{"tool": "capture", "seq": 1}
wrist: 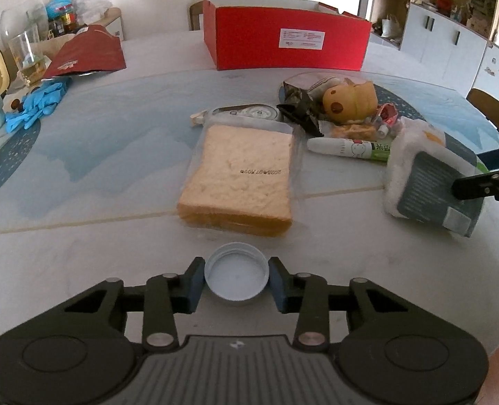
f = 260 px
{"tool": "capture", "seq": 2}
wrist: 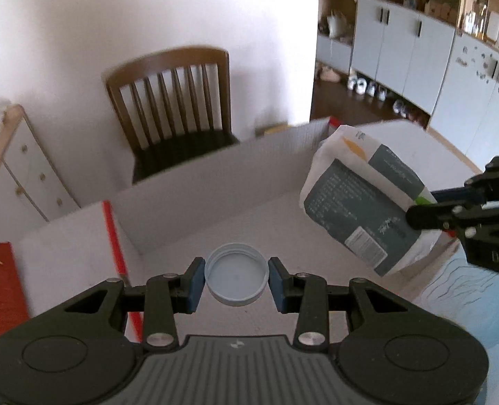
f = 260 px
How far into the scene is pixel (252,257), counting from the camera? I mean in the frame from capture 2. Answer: It's roughly 14.7 cm from the lens.
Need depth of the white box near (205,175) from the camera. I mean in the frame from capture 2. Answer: 26.4 cm from the camera.
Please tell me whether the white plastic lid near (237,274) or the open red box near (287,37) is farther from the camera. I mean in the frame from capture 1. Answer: The open red box is the more distant one.
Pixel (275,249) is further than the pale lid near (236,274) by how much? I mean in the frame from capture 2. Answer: Approximately 16.0 cm.
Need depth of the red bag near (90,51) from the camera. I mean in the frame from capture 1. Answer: Roughly 38.8 cm from the viewpoint.
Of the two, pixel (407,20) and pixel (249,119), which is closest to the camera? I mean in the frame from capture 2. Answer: Closer: pixel (249,119)
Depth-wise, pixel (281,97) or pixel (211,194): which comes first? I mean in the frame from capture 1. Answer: Pretty sure it's pixel (211,194).
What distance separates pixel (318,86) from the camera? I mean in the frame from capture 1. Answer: Close to 29.2 cm.
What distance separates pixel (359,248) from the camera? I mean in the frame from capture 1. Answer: Somewhere near 18.3 cm.
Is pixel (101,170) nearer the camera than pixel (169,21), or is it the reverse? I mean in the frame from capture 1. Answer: Pixel (101,170).
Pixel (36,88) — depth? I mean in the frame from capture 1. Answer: That's 35.5 cm.
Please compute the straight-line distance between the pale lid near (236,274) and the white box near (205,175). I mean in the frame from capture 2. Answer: About 14.6 cm apart.
